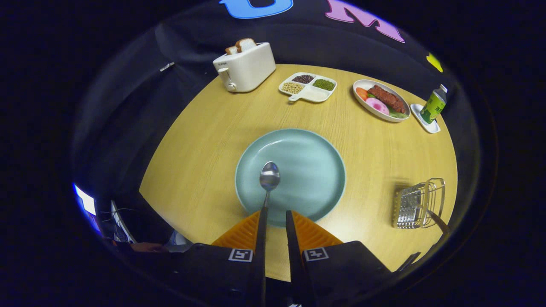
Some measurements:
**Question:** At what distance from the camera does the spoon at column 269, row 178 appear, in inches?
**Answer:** 9.8 inches.

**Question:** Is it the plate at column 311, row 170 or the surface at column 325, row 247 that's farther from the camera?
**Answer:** The plate at column 311, row 170.

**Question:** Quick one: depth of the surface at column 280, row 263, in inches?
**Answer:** 7.2 inches.

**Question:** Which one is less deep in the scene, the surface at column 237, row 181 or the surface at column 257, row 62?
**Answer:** The surface at column 237, row 181.

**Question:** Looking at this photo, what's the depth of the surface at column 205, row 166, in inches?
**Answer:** 11.7 inches.

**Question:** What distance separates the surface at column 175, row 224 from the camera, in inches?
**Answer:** 9.2 inches.

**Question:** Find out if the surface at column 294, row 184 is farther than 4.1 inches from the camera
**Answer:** Yes.

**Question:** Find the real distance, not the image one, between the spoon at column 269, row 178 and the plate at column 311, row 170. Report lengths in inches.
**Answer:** 3.1 inches.

